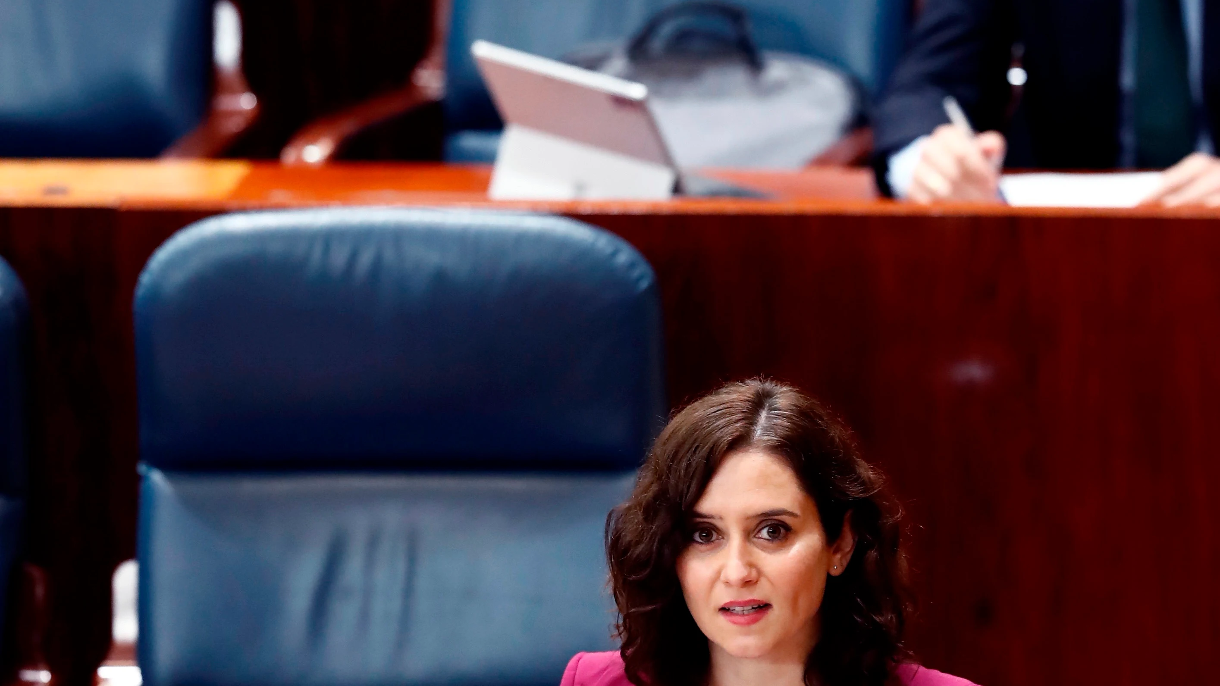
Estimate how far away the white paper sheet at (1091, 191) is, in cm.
1164.1
